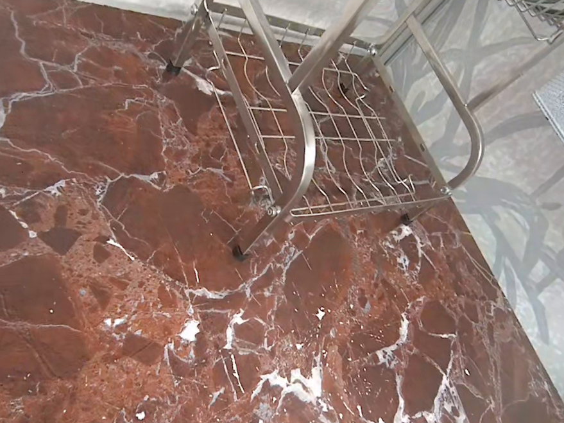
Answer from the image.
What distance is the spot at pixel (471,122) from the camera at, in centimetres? 57.4cm
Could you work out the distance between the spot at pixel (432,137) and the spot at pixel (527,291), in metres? 0.314m
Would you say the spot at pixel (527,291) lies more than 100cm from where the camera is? nope
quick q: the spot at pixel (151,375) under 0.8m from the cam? yep
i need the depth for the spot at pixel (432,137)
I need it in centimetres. 86.5cm
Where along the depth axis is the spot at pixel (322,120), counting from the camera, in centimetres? 65.9cm
